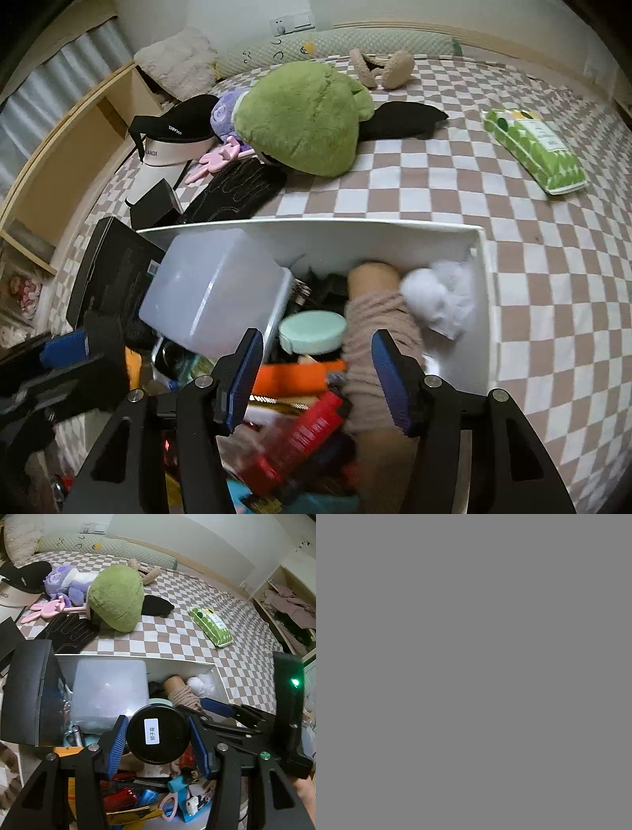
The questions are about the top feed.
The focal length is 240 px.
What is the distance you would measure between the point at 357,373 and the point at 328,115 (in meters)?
0.26

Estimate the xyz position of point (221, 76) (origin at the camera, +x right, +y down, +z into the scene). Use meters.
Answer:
(-0.378, -0.763, 0.675)

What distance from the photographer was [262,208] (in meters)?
0.33

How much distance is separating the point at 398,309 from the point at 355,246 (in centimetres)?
5.0

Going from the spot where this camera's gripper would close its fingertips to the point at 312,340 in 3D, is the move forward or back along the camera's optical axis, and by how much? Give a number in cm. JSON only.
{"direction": "forward", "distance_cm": 2.7}

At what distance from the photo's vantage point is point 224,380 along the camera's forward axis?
0.249 feet

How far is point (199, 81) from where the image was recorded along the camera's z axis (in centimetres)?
60.5

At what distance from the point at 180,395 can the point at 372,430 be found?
3.98 inches

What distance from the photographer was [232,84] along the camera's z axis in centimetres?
61.8

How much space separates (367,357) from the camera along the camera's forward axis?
0.13 metres

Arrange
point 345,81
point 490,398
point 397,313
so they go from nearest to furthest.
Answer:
point 490,398 < point 397,313 < point 345,81

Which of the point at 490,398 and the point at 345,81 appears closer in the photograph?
the point at 490,398

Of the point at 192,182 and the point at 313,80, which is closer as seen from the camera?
the point at 313,80

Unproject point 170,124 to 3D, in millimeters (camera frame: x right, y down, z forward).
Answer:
(-288, -289, 347)

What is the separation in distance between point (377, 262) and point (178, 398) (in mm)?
142

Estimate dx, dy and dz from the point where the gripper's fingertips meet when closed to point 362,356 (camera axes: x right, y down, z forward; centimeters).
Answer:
(2.4, 1.2, 0.5)

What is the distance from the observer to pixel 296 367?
0.14m

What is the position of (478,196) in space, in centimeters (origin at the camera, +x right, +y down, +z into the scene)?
(20.2, -9.5, 25.0)

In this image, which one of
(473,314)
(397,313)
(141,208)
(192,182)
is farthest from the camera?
(192,182)

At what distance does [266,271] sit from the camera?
0.555 ft

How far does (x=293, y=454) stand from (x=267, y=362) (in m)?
0.07

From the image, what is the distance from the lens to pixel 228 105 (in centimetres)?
35.7

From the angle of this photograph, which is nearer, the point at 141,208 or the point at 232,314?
the point at 232,314

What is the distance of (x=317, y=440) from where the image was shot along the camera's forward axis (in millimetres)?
111

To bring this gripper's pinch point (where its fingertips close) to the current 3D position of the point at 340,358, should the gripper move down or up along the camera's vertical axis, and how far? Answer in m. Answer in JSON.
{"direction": "down", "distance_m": 0.023}

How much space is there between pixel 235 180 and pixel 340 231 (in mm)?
259

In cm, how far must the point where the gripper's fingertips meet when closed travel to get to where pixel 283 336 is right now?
4.4
